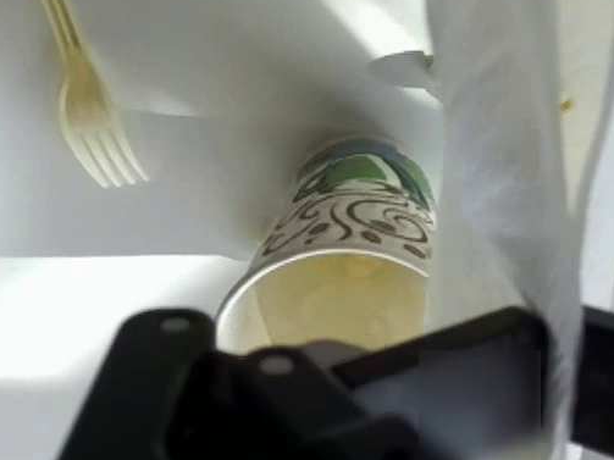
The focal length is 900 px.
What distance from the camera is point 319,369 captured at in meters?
0.119

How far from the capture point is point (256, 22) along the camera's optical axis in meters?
0.354

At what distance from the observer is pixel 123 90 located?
1.233 ft

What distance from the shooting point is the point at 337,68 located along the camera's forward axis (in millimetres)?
360

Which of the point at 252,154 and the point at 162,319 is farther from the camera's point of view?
the point at 252,154

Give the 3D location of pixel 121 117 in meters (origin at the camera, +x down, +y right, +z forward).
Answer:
(-0.048, -0.078, 0.382)

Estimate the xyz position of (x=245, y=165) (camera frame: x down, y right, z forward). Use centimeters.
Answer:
(-2.8, -2.6, 38.7)

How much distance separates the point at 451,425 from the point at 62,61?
308 mm

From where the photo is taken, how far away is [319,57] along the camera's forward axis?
359 mm

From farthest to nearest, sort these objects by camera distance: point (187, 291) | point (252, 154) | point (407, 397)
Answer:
point (187, 291)
point (252, 154)
point (407, 397)

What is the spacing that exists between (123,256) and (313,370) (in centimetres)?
31.1

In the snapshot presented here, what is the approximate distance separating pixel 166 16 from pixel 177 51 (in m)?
0.015

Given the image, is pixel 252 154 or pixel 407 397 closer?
pixel 407 397

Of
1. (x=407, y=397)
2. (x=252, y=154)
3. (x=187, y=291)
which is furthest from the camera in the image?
(x=187, y=291)

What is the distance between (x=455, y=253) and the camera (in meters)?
0.152

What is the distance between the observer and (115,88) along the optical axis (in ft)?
1.233

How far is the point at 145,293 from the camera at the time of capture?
42.6cm

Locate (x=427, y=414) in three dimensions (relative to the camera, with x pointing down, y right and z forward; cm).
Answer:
(2.1, 1.4, 10.2)

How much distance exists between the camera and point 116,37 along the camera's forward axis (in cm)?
36.5

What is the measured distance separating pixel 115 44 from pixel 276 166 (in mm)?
83

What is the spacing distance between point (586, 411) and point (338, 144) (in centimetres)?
24.1

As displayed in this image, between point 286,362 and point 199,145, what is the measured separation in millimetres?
274
